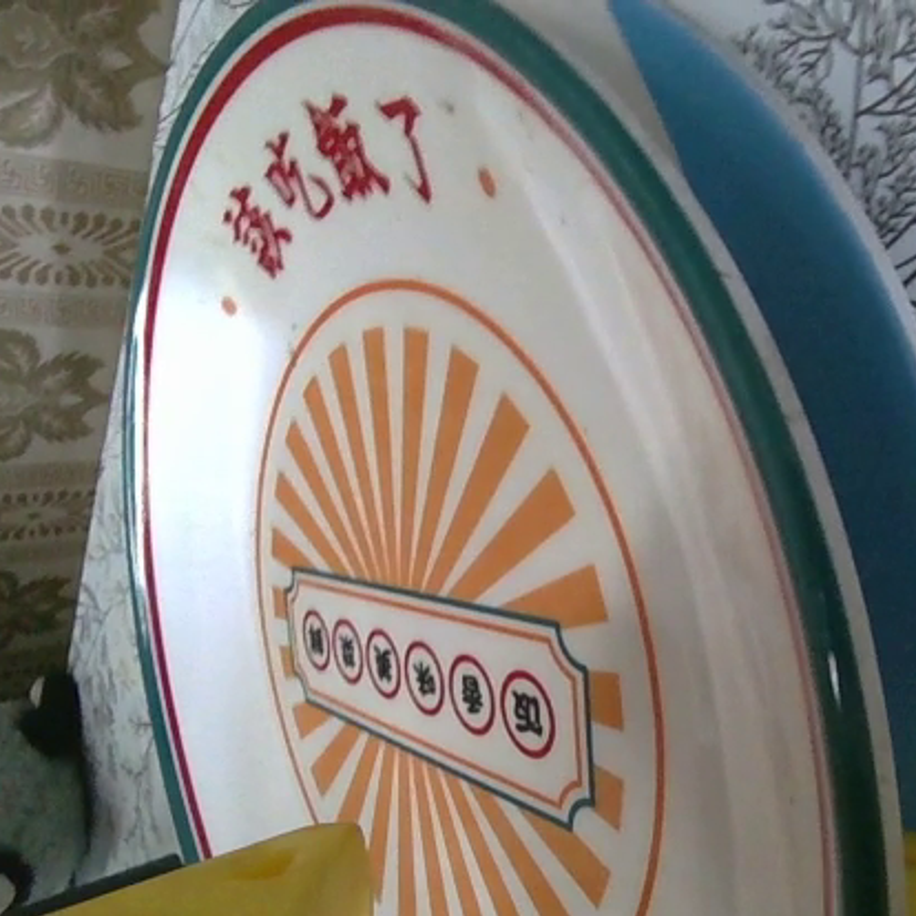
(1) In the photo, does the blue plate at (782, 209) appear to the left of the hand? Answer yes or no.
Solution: No
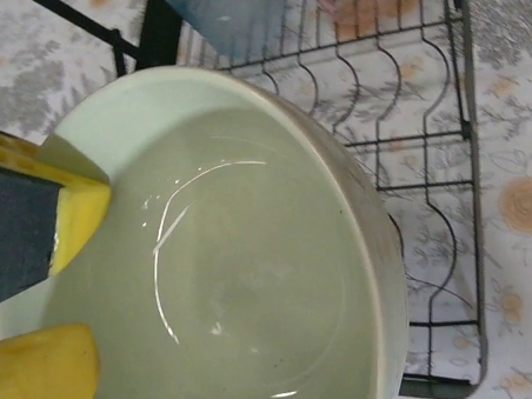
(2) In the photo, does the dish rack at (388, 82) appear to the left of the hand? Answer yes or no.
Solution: No
